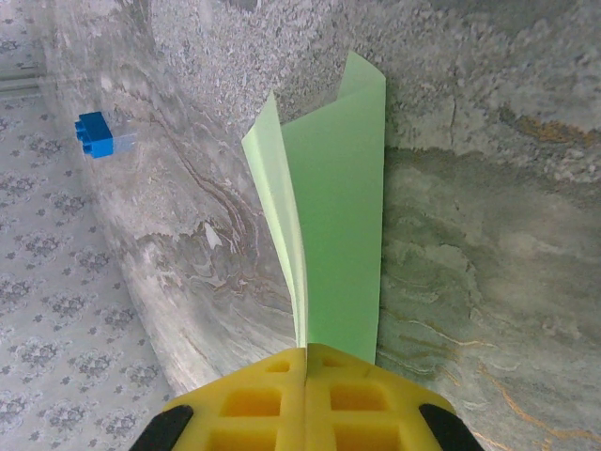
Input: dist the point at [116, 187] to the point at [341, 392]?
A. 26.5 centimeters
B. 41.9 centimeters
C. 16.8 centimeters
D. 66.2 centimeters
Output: B
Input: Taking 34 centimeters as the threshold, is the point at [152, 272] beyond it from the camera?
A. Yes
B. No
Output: A
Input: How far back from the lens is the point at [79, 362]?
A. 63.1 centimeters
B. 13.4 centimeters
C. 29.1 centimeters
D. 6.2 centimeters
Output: A
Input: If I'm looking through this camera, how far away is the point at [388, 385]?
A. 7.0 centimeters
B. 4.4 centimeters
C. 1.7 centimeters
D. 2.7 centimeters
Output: A
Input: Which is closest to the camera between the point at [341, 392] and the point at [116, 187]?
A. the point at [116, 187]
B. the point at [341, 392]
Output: B
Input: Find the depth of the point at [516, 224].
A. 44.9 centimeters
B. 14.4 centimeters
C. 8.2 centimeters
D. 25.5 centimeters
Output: C
